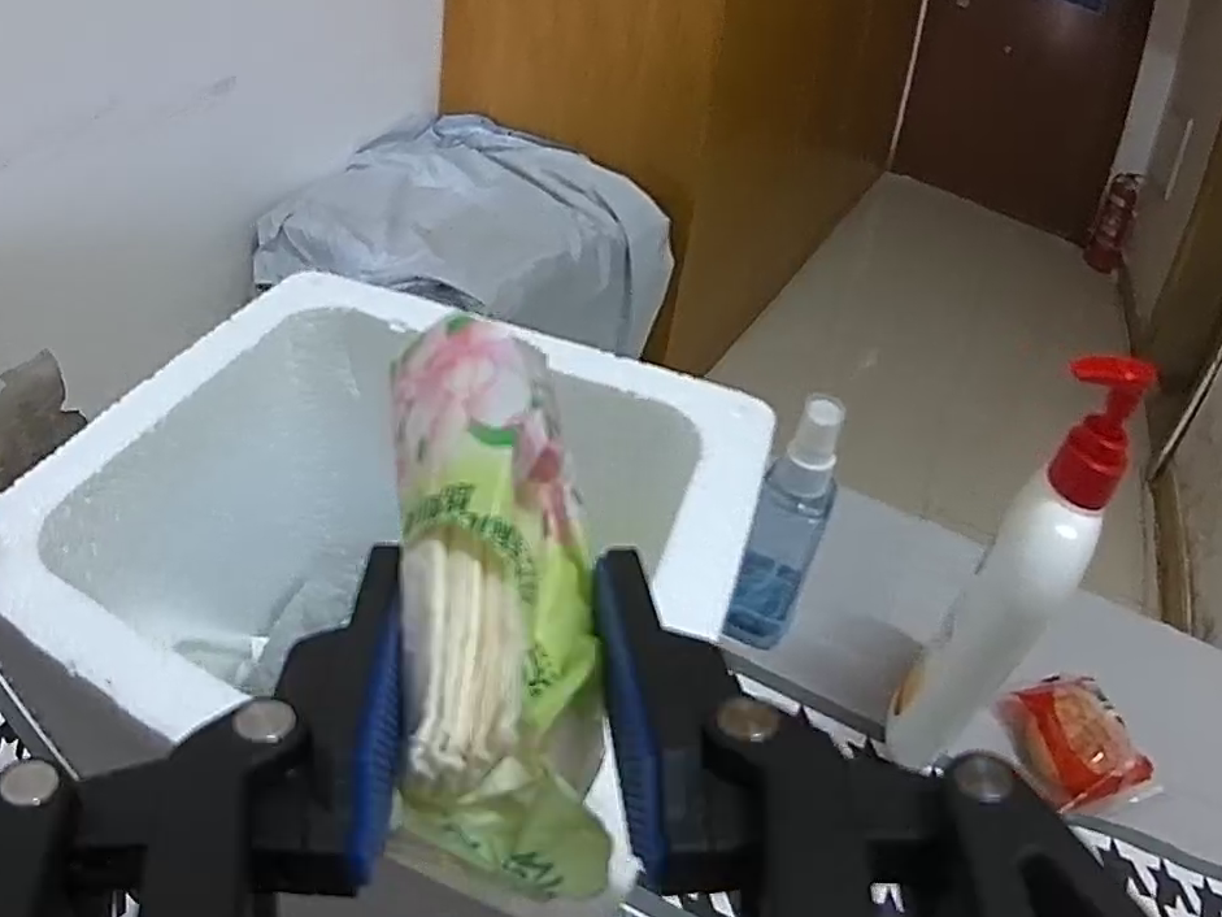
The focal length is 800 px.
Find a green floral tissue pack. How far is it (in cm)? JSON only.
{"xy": [496, 521], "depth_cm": 9.8}
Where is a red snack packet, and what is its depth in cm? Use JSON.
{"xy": [1074, 742], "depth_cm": 26.7}
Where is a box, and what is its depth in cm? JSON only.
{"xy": [87, 521], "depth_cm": 19.3}
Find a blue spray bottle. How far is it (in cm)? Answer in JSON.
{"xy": [788, 534], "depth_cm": 32.0}
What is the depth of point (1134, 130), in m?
2.52
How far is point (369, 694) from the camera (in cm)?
8.1
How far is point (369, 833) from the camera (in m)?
0.07
